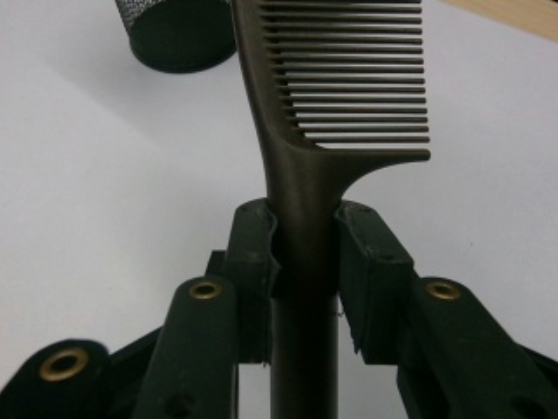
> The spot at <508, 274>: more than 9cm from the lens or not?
yes
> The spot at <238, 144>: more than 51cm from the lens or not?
no
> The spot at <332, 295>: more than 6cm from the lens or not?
yes
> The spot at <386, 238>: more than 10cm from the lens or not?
no
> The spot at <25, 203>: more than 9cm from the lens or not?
yes
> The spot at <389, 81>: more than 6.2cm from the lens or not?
yes
